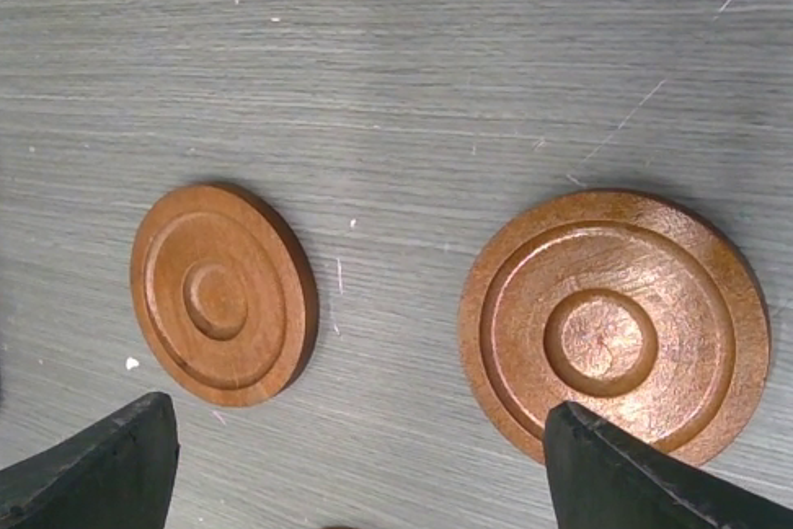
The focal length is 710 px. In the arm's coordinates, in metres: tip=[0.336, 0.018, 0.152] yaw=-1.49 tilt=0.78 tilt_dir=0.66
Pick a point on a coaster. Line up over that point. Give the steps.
Coaster: at (614, 306)
Going straight down, the gripper lands at: (533, 299)
Gap right in the picture ≈ 0.029 m
Gap up in the picture ≈ 0.001 m
Picture right, in the arm's axes = (cos(yaw), sin(yaw)) = (cos(-1.49), sin(-1.49)) = (0.081, -0.997)
Picture up, in the arm's axes = (-sin(yaw), cos(yaw)) = (0.997, 0.081)
Move = gap right · picture right + gap up · picture up = 0.029 · (0.081, -0.997) + 0.001 · (0.997, 0.081) = (0.003, -0.029) m
New position = tip + move = (0.336, 0.018) + (0.003, -0.029) = (0.339, -0.011) m
Distance to move = √(0.003² + (-0.029)²) = 0.029 m
Already lined up (within 0.02 m)? 0.029 ≥ 0.02, so no
